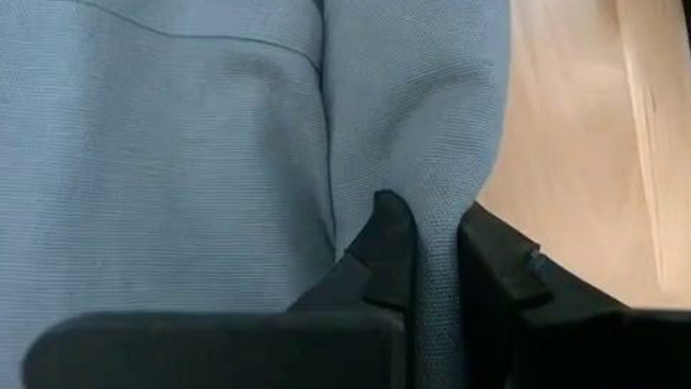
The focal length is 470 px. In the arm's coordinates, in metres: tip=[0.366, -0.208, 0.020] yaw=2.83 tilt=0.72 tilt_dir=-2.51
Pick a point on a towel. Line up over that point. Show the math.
Towel: at (425, 186)
Spot straight below the gripper: (394, 225)
Offset right in the picture ≈ -0.011 m (measured in the arm's xy plane; from this camera angle, the point appears right of the landing spot)
Offset up in the picture ≈ 0.007 m
Picture right, in the arm's axes = (cos(yaw), sin(yaw)) = (cos(2.83), sin(2.83)) = (-0.952, 0.307)
Picture up, in the arm's axes = (-sin(yaw), cos(yaw)) = (-0.307, -0.952)
Move = offset right * picture right + offset up * picture up = -0.011 * (-0.952, 0.307) + 0.007 * (-0.307, -0.952) = (0.008, -0.010) m
Goal = tip + move = (0.366, -0.208) + (0.008, -0.010) = (0.374, -0.218) m
Distance to move = sqrt(0.008^2 + (-0.010)^2) = 0.013 m
Already lined up (within 0.02 m)? 0.013 < 0.02, so yes
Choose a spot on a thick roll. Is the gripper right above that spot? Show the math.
Thick roll: at (415, 66)
Spot straight below the gripper: (394, 225)
Offset right in the picture ≈ -0.008 m (measured in the arm's xy plane; from this camera angle, the point appears right of the landing spot)
Offset up in the picture ≈ 0.034 m
Picture right, in the arm's axes = (cos(yaw), sin(yaw)) = (cos(2.83), sin(2.83)) = (-0.952, 0.307)
Picture up, in the arm's axes = (-sin(yaw), cos(yaw)) = (-0.307, -0.952)
Move = offset right * picture right + offset up * picture up = -0.008 * (-0.952, 0.307) + 0.034 * (-0.307, -0.952) = (-0.003, -0.035) m
Goal = tip + move = (0.366, -0.208) + (-0.003, -0.035) = (0.363, -0.243) m
Distance to move = sqrt((-0.003)^2 + (-0.035)^2) = 0.035 m
Lined up (within 0.02 m)? 0.035 >= 0.02, so no
